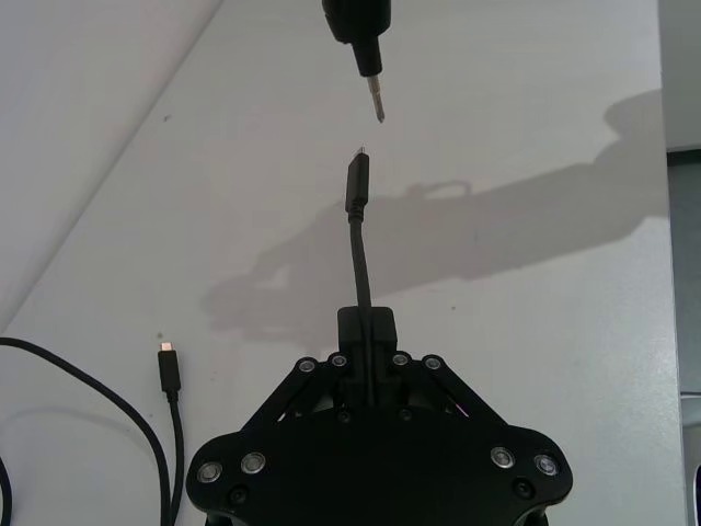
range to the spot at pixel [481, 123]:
0.361 meters
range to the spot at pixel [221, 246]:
0.334 meters
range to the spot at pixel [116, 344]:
0.297 meters
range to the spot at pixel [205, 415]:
0.257 meters
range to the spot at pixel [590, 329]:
0.250 meters
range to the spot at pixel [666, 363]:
0.233 meters
